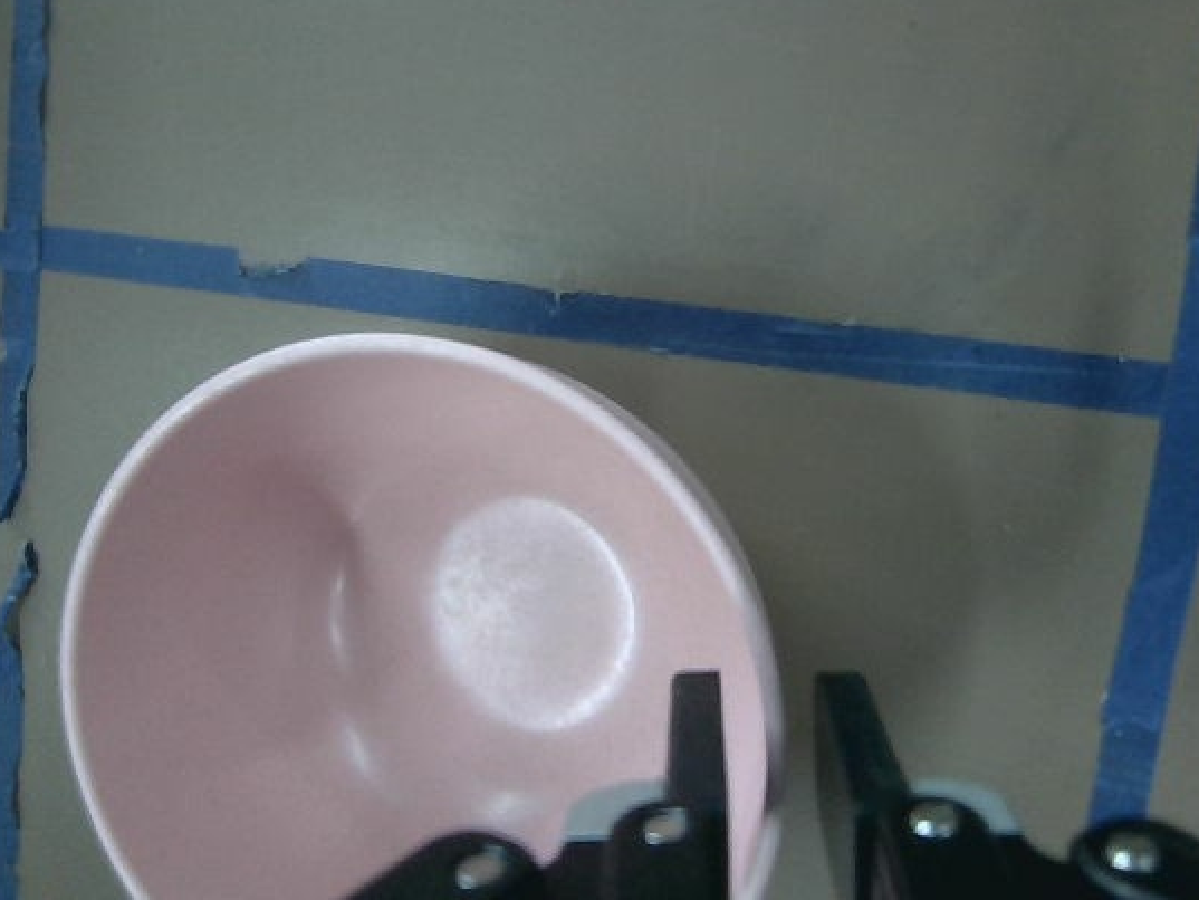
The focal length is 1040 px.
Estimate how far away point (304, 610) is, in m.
0.204
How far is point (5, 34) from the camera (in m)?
0.225
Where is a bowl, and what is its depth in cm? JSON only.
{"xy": [396, 586], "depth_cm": 20.9}
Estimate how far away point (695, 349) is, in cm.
19.8
